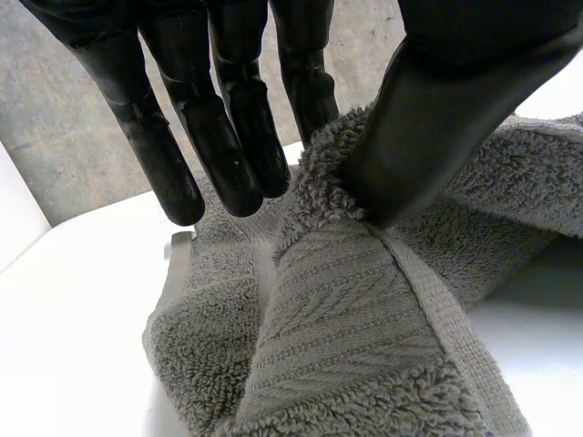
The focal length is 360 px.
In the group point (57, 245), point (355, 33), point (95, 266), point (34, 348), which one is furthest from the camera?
point (355, 33)

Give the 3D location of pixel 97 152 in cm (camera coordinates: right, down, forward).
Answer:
(-33.7, -12.0, 61.5)

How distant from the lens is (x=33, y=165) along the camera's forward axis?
59.6 cm

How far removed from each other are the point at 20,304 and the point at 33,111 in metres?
0.359

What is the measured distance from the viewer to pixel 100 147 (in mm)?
614

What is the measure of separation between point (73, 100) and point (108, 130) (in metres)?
0.068

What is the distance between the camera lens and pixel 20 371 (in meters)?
0.281

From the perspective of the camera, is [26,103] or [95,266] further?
[26,103]

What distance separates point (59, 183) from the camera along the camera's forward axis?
24.22 inches

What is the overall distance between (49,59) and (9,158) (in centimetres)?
17.2

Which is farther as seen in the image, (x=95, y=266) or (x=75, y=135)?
(x=75, y=135)

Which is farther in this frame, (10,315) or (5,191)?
(5,191)

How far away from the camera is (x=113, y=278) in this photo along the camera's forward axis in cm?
38.4

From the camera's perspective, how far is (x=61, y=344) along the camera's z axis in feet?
0.990

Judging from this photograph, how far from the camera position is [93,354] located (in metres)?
0.284

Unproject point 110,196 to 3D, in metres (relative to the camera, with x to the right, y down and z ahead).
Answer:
(-0.328, -0.046, 0.642)

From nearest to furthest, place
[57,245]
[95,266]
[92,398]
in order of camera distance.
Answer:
[92,398]
[95,266]
[57,245]

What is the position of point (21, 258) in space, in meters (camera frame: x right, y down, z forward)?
(-0.369, 0.050, 0.483)

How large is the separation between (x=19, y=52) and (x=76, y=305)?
1.457ft

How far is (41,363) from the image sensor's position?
28.5cm

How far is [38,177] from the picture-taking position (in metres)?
0.604

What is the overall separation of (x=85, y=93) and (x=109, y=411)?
532 mm

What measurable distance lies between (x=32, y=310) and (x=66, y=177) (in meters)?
0.332
